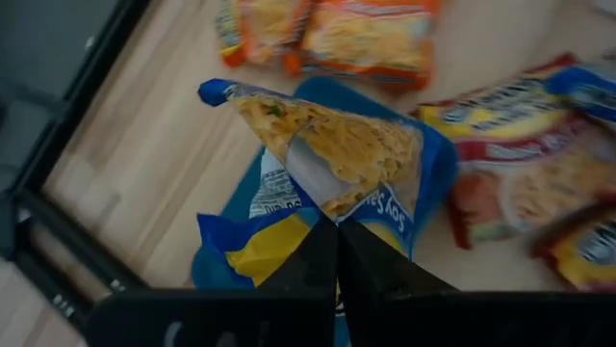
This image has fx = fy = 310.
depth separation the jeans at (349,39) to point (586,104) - Not in this picture
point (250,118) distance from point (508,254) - 24.3 cm
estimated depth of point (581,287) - 20.8 cm
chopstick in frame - No
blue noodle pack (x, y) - (332,155)
